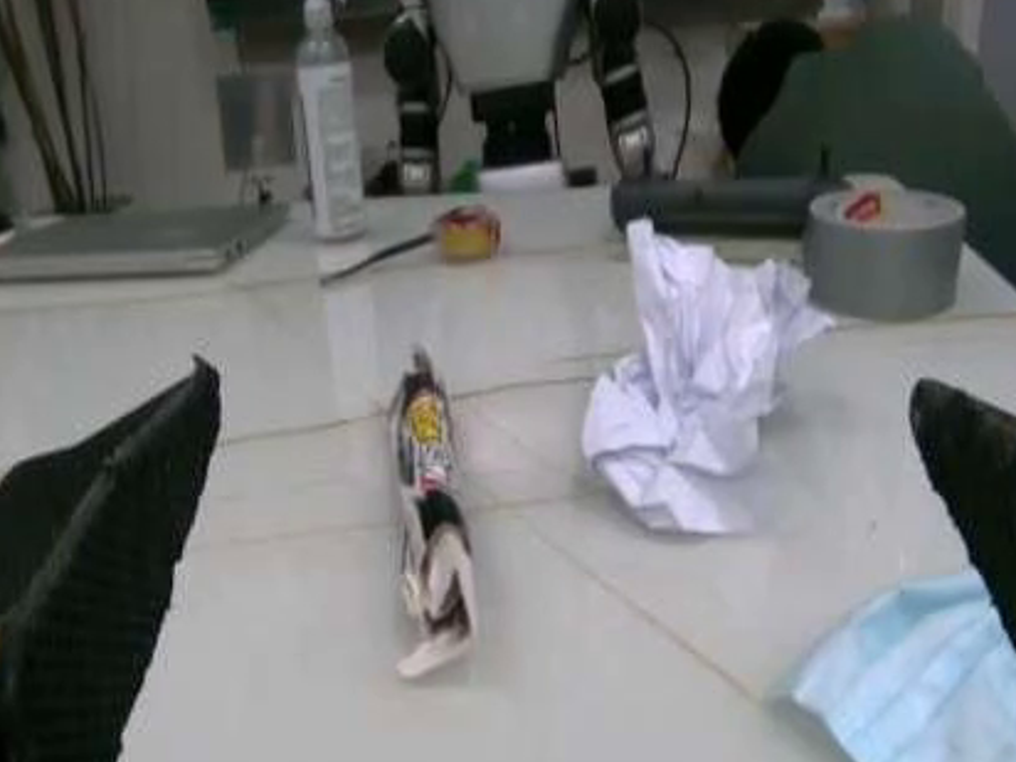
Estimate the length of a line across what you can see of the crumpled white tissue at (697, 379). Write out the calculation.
Actual span ~ 15.0 cm
Opposite edges: (651, 527), (733, 266)
Apparent span = sqrt((733 - 651)**2 + (527 - 266)**2) = 274 px
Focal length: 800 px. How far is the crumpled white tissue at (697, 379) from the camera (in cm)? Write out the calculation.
Distance from the camera = focal length * actual span / apparent span = 800 * 15.0 / 274 = 43.8 cm
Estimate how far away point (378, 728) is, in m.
0.292
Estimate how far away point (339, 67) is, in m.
0.800
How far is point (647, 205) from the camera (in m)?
0.735
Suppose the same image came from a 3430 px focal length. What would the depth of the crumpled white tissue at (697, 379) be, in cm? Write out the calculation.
Distance from the camera = focal length * actual span / apparent span = 3430 * 15.0 / 274 = 187.8 cm
